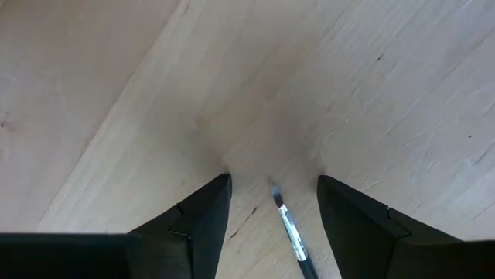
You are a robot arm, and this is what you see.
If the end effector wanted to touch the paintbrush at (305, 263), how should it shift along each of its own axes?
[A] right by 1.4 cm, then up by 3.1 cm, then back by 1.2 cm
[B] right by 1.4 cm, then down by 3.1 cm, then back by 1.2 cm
[B] right by 1.4 cm, then down by 3.1 cm, then back by 1.2 cm
